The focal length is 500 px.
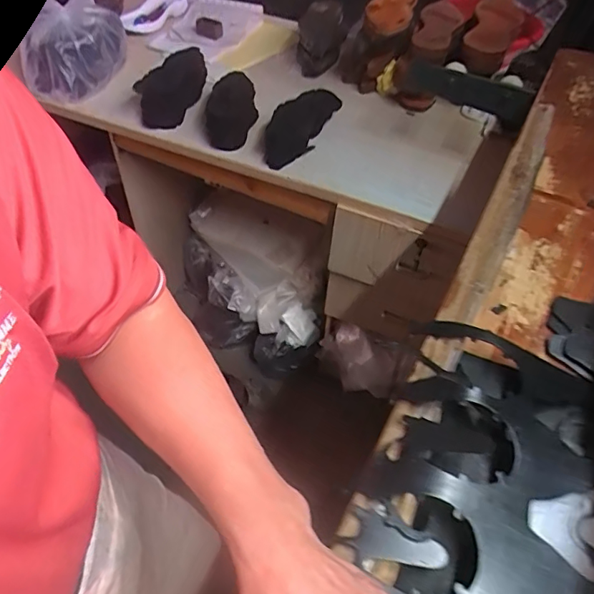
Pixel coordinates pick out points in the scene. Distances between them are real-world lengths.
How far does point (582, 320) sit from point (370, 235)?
1.750 ft

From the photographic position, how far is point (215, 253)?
158.5cm

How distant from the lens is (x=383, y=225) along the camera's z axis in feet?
3.187

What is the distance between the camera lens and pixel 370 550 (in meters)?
0.352

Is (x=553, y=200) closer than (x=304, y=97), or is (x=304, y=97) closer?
(x=553, y=200)

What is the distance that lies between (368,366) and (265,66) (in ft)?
2.859

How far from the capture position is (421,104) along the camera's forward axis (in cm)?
118.5

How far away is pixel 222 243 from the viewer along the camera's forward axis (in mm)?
1569

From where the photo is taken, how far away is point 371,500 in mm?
374

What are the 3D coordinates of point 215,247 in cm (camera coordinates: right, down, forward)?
(-25.8, -15.6, 157.8)

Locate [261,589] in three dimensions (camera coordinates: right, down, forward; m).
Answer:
(-0.020, 0.164, 0.279)

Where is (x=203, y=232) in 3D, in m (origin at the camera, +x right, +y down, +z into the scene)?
(-0.298, -0.205, 1.589)

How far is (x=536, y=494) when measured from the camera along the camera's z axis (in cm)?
37.4

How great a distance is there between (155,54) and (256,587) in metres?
1.328

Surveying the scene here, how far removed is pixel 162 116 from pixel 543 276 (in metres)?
0.847

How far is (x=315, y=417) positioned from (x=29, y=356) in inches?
49.31

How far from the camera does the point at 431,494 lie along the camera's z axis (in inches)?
14.22

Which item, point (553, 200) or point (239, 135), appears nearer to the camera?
point (553, 200)

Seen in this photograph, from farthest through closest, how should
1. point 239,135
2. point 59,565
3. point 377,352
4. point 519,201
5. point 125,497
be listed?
1. point 377,352
2. point 239,135
3. point 519,201
4. point 125,497
5. point 59,565

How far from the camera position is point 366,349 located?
1301 millimetres

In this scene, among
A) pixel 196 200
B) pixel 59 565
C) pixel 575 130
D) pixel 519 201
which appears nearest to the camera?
pixel 59 565

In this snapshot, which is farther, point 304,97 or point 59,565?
point 304,97

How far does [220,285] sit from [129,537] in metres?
1.081
